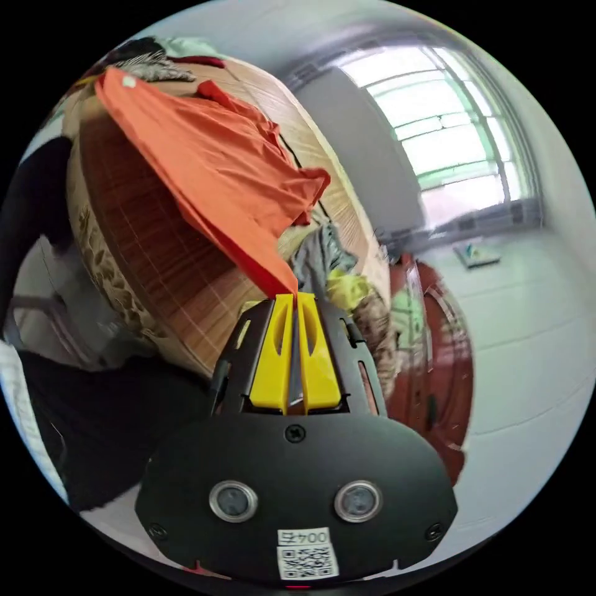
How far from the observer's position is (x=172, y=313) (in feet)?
0.78

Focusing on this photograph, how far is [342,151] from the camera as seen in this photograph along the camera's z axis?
147.9 cm

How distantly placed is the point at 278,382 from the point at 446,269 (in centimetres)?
212.5

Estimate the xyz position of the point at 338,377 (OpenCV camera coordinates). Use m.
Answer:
(0.016, 0.031, 0.067)

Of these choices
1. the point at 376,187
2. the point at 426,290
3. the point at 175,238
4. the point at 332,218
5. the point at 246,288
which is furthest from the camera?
the point at 376,187

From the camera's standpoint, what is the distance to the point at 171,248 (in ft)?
0.80

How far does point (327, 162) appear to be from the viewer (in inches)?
37.24

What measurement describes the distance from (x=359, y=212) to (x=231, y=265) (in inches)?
51.91

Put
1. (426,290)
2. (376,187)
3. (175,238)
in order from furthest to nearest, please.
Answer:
(376,187) → (426,290) → (175,238)

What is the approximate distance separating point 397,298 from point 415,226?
3.956 feet

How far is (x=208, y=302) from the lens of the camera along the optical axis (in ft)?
0.97

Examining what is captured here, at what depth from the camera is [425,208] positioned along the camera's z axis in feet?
5.22

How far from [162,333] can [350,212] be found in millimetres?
1206

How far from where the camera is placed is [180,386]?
222 millimetres

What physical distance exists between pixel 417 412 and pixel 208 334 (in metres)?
1.04

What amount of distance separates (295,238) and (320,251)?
11.0 cm

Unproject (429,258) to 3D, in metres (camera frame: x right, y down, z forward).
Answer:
(1.575, -0.527, 1.707)

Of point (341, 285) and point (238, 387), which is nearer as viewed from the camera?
point (238, 387)

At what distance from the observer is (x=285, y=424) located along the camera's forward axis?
47 mm

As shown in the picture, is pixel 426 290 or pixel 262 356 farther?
pixel 426 290

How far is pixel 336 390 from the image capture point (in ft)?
0.21

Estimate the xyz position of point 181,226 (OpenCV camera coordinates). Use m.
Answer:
(-0.213, -0.137, 0.256)

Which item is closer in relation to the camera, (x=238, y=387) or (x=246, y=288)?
(x=238, y=387)
